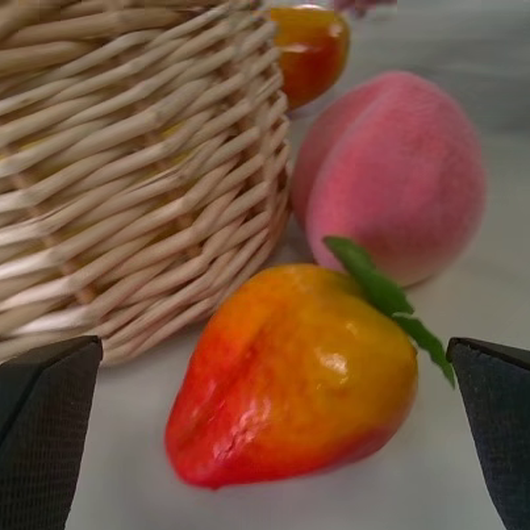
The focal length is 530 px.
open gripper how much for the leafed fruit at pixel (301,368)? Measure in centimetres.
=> 6.4
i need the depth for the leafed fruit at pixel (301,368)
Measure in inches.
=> 5.0
